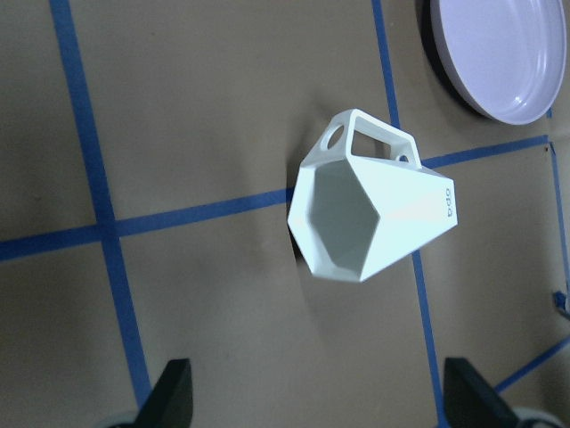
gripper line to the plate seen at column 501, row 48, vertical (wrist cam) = 20 cm up
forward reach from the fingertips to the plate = 28 cm
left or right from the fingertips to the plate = right
